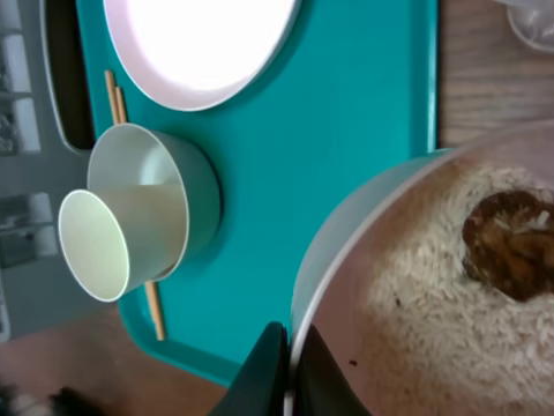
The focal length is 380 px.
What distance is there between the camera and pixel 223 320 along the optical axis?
12.65 inches

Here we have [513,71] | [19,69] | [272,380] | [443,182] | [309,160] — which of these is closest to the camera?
[272,380]

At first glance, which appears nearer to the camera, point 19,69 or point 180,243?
point 180,243

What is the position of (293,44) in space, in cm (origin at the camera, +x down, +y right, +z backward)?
(-10.5, 1.1, -23.9)

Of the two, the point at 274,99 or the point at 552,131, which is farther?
the point at 274,99

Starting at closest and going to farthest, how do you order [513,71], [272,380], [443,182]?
[272,380] → [443,182] → [513,71]

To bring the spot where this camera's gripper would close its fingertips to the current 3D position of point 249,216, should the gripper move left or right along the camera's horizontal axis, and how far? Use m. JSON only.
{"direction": "left", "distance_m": 0.023}

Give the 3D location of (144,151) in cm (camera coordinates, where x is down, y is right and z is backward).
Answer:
(-4.7, -11.1, -32.0)

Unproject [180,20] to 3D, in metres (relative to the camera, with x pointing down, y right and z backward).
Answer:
(-0.140, -0.072, -0.280)

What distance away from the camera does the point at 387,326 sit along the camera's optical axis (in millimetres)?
117

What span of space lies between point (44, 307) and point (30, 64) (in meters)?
0.220

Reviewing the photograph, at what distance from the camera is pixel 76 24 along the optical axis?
360mm

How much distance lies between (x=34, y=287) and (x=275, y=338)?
345 millimetres

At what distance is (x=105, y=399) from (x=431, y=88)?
0.502 metres

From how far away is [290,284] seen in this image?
27.4 centimetres

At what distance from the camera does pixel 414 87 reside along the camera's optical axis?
199mm

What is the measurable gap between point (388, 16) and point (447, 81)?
49 mm

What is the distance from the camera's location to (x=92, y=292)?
0.854ft

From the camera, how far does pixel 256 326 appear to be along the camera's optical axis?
0.300 m

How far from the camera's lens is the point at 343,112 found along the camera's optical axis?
0.750 ft

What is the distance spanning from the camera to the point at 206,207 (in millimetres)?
278

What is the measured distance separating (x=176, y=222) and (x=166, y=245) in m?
0.018

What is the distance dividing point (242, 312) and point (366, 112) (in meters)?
0.185

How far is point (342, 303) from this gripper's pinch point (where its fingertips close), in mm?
23

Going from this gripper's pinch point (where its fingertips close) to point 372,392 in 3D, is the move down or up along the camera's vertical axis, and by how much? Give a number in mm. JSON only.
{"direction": "down", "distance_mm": 23}

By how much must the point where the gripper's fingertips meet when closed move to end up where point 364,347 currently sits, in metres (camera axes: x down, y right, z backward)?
(0.009, 0.024, -0.022)

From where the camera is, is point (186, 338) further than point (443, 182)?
Yes
